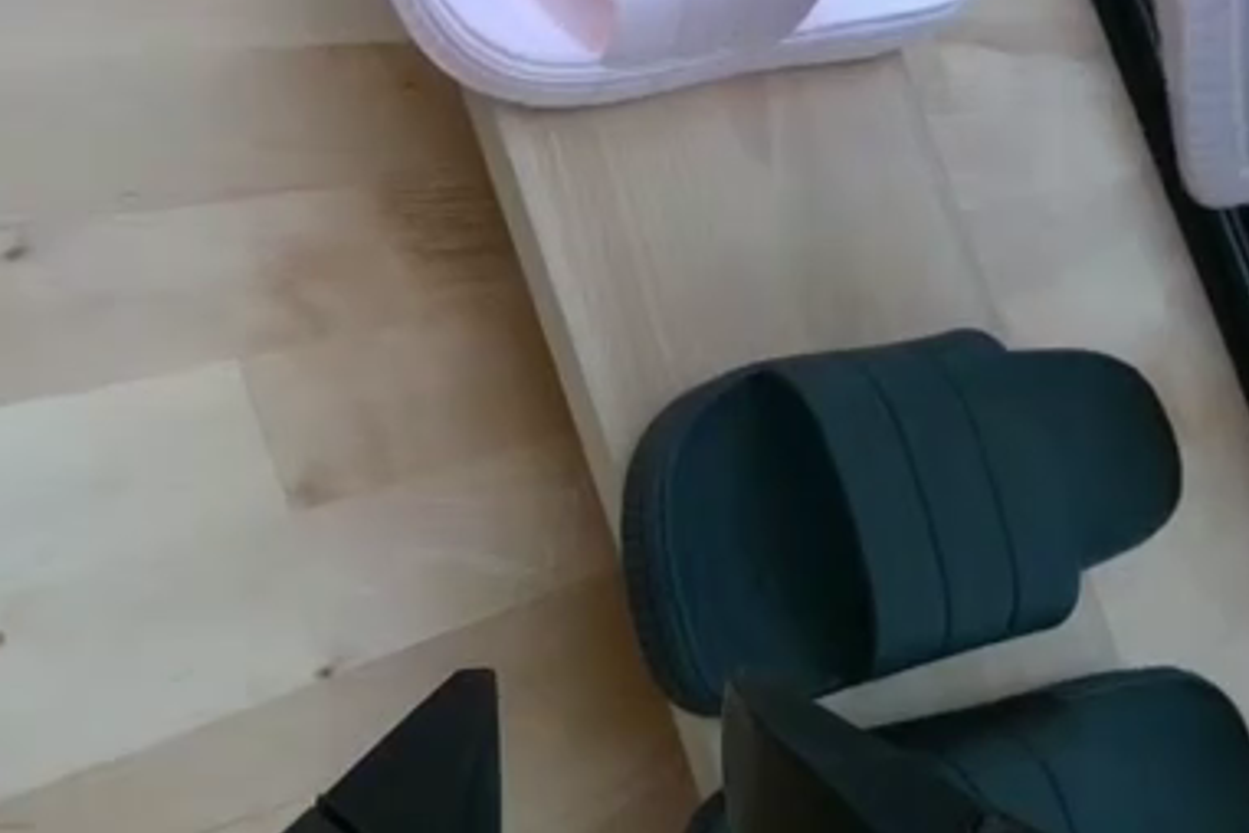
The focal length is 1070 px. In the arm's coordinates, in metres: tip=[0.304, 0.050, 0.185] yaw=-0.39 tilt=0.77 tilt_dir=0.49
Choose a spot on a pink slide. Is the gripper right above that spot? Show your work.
Pink slide: at (578, 14)
Where the gripper would land: (162, 739)
Gap right in the image ≈ 0.078 m
Gap up in the image ≈ 0.190 m
Image right, in the arm's axes = (cos(yaw), sin(yaw)) = (cos(-0.39), sin(-0.39)) = (0.925, -0.380)
Image up, in the arm's axes = (-sin(yaw), cos(yaw)) = (0.380, 0.925)
Move = gap right × image right + gap up × image up = 0.078 × (0.925, -0.380) + 0.190 × (0.380, 0.925) = (0.144, 0.146) m
Target = tip + move = (0.304, 0.050) + (0.144, 0.146) = (0.448, 0.196) m
Length of the move = √(0.144² + 0.146²) = 0.205 m
Lined up (within 0.02 m)? 0.205 ≥ 0.02, so no
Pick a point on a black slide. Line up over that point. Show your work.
Black slide: at (883, 493)
Where the gripper would land: (162, 739)
Gap right in the image ≈ 0.155 m
Gap up in the image ≈ 0.062 m
Image right, in the arm's axes = (cos(yaw), sin(yaw)) = (cos(-0.39), sin(-0.39)) = (0.925, -0.380)
Image up, in the arm's axes = (-sin(yaw), cos(yaw)) = (0.380, 0.925)
Move = gap right × image right + gap up × image up = 0.155 × (0.925, -0.380) + 0.062 × (0.380, 0.925) = (0.167, -0.002) m
Target = tip + move = (0.304, 0.050) + (0.167, -0.002) = (0.471, 0.048) m
Length of the move = √(0.167² + (-0.002)²) = 0.167 m
Lined up before moving (within 0.02 m)? 0.167 ≥ 0.02, so no
